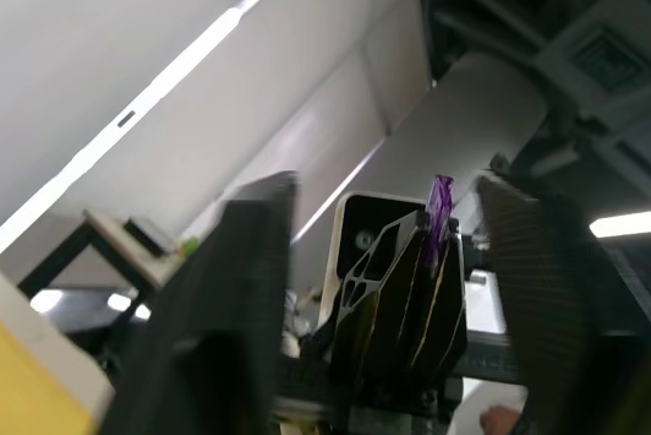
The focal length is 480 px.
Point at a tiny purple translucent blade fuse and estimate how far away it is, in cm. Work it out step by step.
Location: (441, 201)
Edge pixels: (429, 266), (444, 176)
Apparent size = √((444 - 429)² + (266 - 176)²) = 91 px
Actual size ≈ 1.8 cm
Depth = focal length · actual size / apparent size = 480 · 1.8 / 91 = 9.5 cm
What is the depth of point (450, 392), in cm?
12.7
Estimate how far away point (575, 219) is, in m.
0.07
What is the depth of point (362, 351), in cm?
12.0
